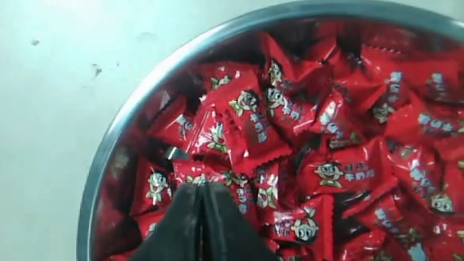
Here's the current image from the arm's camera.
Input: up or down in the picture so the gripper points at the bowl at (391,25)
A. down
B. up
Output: B.
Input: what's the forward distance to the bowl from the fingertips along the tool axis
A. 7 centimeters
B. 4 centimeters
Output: A.
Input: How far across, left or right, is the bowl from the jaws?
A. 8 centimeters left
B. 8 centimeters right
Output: B.
